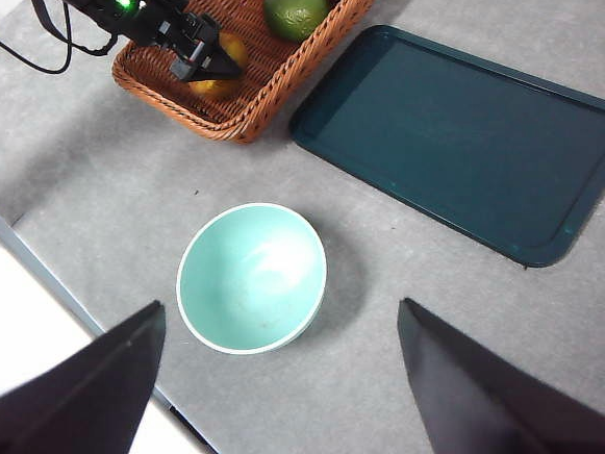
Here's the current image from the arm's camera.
### Please report the distance between the lens and the teal bowl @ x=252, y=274. (in inches) Roughly is fine. Answer in a sentence.
Measured from the camera, the teal bowl is 16 inches away.

### am I lined up on the green lime to within 2 inches
True or false?
False.

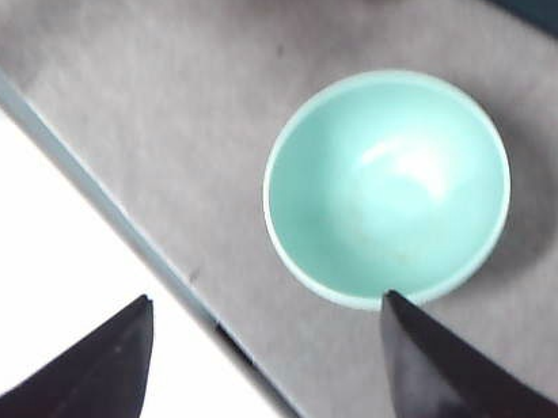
### Please report the distance between the lens and the bowl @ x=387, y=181. (in inches) Roughly is fine. Answer in a sentence.
Measured from the camera, the bowl is 14 inches away.

### am I lined up on the bowl to within 2 inches
True or false?
False.

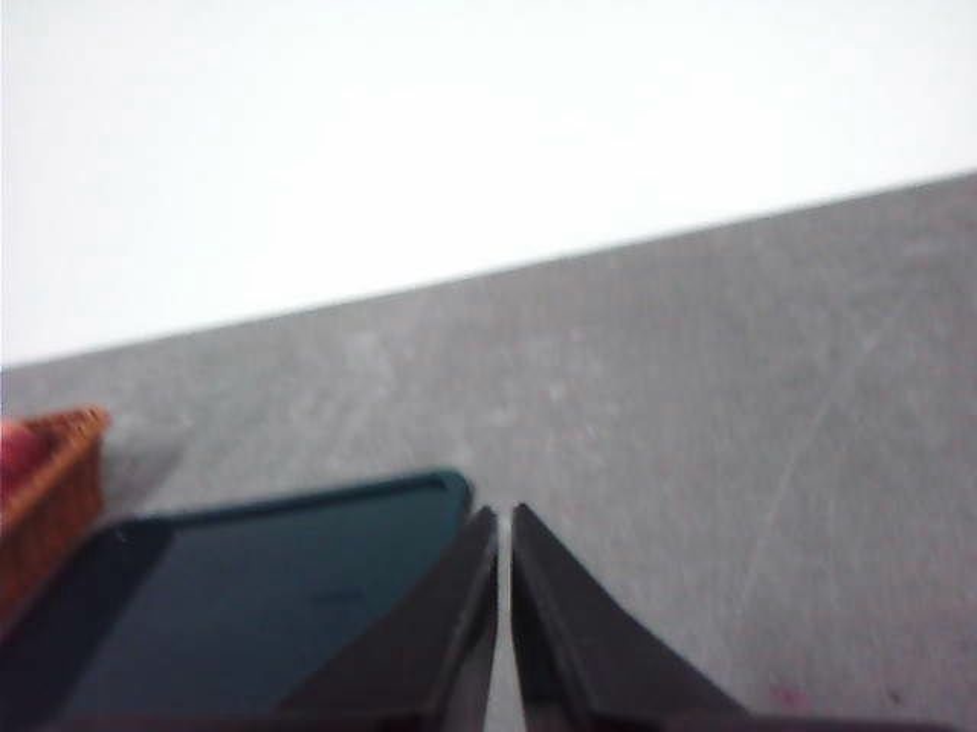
### Please report the distance between the lens and the wicker basket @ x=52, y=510. (in inches) Roughly is fine. Answer in a sentence.
Measured from the camera, the wicker basket is 18 inches away.

